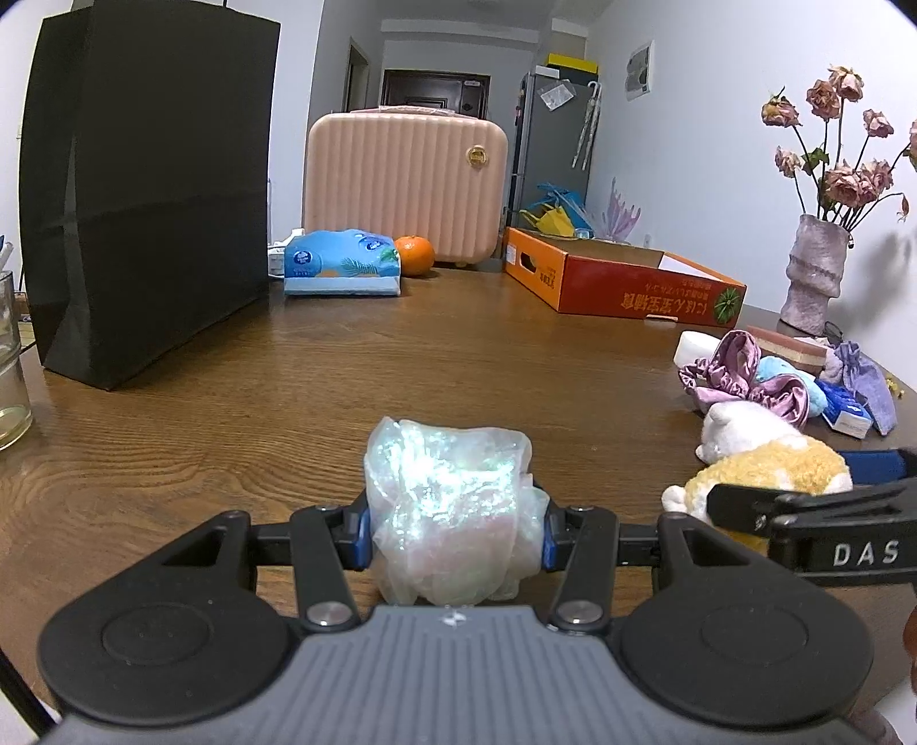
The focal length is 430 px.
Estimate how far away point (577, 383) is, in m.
0.333
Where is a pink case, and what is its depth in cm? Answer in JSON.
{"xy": [396, 172], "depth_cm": 56.9}
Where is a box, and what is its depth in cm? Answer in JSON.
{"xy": [590, 278], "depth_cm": 47.7}
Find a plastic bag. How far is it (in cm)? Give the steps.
Pixel: (457, 510)
Edge pixels: (370, 510), (544, 513)
Size in pixels = √((544 - 370)² + (513 - 510)²) = 174 px
True size ≈ 4.6 cm
Distance from the camera = focal length × true size / size in pixels = 430 × 4.6 / 174 = 11.4 cm
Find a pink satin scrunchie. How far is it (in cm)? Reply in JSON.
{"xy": [731, 371], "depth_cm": 29.4}
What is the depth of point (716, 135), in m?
1.252
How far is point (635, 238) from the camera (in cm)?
206.8
